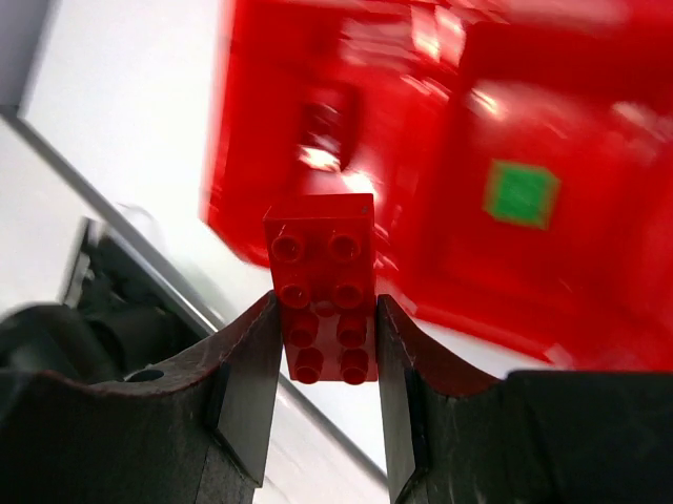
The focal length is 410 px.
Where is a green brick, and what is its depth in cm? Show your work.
Location: (521, 192)
Opposite edges: (515, 224), (526, 164)
Span in pixels = sqrt((526 - 515)^2 + (224 - 164)^2) = 61 px
True span: about 3.6 cm
Distance from the camera = focal length * true span / span in pixels = 410 * 3.6 / 61 = 24.2 cm
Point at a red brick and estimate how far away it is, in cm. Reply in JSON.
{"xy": [320, 285], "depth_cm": 12.9}
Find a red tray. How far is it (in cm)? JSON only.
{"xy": [610, 273], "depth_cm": 21.3}
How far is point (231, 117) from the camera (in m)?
0.24
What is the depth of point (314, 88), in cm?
28.8
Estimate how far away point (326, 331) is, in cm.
13.7
